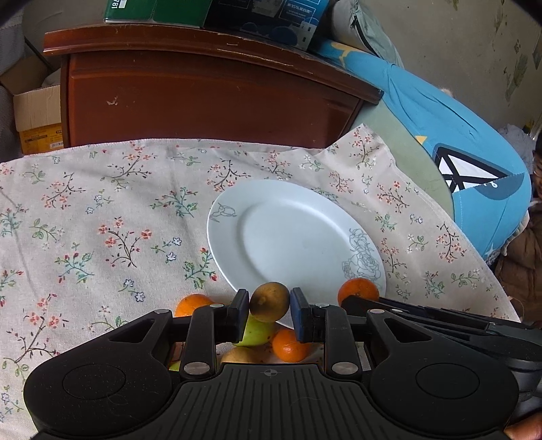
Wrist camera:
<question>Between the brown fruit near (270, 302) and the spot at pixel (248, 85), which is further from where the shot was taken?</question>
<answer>the spot at pixel (248, 85)</answer>
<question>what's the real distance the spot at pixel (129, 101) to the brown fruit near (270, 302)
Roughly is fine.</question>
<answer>approximately 11 inches</answer>
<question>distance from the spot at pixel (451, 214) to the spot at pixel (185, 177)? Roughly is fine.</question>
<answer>approximately 14 inches</answer>
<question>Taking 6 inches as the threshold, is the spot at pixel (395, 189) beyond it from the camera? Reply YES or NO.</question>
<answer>YES</answer>
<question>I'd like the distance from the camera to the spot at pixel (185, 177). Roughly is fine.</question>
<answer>approximately 11 inches</answer>
